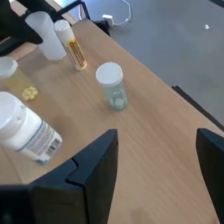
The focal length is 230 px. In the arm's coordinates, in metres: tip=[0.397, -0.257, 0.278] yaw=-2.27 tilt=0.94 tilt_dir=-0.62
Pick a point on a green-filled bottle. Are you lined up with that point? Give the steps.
Green-filled bottle: at (112, 84)
Going straight down, the gripper lands at: (165, 191)
Offset right in the picture ≈ -0.046 m
Offset up in the picture ≈ 0.088 m
Picture right, in the arm's axes = (cos(yaw), sin(yaw)) = (cos(-2.27), sin(-2.27)) = (-0.644, -0.765)
Picture up, in the arm's axes = (-sin(yaw), cos(yaw)) = (0.765, -0.644)
Move = offset right · picture right + offset up · picture up = -0.046 · (-0.644, -0.765) + 0.088 · (0.765, -0.644) = (0.097, -0.021) m
Target = tip + move = (0.397, -0.257) + (0.097, -0.021) = (0.494, -0.278) m
Length of the move = √(0.097² + (-0.021)²) = 0.099 m
Lined up (within 0.02 m)? 0.099 ≥ 0.02, so no
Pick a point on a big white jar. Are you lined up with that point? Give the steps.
Big white jar: at (13, 124)
Going straight down, the gripper lands at: (165, 191)
Offset right in the picture ≈ -0.122 m
Offset up in the picture ≈ 0.039 m
Picture right, in the arm's axes = (cos(yaw), sin(yaw)) = (cos(-2.27), sin(-2.27)) = (-0.644, -0.765)
Picture up, in the arm's axes = (-sin(yaw), cos(yaw)) = (0.765, -0.644)
Move = offset right · picture right + offset up · picture up = -0.122 · (-0.644, -0.765) + 0.039 · (0.765, -0.644) = (0.108, 0.068) m
Target = tip + move = (0.397, -0.257) + (0.108, 0.068) = (0.505, -0.189) m
Length of the move = √(0.108² + 0.068²) = 0.128 m
Lined up (within 0.02 m)? 0.128 ≥ 0.02, so no
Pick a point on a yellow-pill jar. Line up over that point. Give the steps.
Yellow-pill jar: at (17, 78)
Going straight down, the gripper lands at: (165, 191)
Offset right in the picture ≈ -0.159 m
Offset up in the picture ≈ 0.113 m
Picture right, in the arm's axes = (cos(yaw), sin(yaw)) = (cos(-2.27), sin(-2.27)) = (-0.644, -0.765)
Picture up, in the arm's axes = (-sin(yaw), cos(yaw)) = (0.765, -0.644)
Move = offset right · picture right + offset up · picture up = -0.159 · (-0.644, -0.765) + 0.113 · (0.765, -0.644) = (0.189, 0.049) m
Target = tip + move = (0.397, -0.257) + (0.189, 0.049) = (0.586, -0.208) m
Length of the move = √(0.189² + 0.049²) = 0.195 m
Lined up to begin with (within 0.02 m)? 0.195 ≥ 0.02, so no
